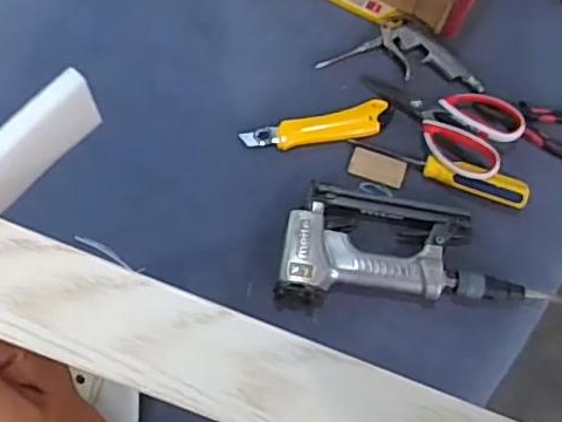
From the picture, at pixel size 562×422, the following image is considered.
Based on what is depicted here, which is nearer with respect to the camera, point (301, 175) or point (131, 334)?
point (131, 334)

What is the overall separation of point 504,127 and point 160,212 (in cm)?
40.8

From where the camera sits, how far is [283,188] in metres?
0.750

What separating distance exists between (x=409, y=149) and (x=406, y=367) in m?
0.247

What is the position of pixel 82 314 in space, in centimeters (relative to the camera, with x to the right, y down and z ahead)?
(-7.3, 3.8, 23.9)

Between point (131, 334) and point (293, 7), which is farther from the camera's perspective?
point (293, 7)

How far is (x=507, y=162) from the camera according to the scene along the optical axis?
75.9 cm

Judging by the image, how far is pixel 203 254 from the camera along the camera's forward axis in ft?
2.472

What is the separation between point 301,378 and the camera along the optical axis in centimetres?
23.7

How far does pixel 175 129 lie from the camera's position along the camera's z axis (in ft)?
2.600

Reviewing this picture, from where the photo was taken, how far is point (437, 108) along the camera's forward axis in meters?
0.765

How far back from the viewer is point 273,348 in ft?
0.785

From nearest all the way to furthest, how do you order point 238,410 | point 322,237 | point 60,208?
point 238,410 < point 322,237 < point 60,208

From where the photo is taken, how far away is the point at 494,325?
698mm

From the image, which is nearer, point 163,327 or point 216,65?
point 163,327

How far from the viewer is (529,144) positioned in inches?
30.11

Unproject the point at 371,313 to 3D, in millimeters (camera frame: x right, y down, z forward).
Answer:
(99, 112, 716)

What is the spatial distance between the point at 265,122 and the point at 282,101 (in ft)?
0.117

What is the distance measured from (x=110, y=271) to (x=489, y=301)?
538 mm

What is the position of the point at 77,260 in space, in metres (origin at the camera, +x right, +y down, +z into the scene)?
(-0.077, 0.019, 0.245)

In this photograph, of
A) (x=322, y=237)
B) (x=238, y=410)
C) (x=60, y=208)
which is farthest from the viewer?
(x=60, y=208)

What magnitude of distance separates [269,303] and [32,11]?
18.64 inches
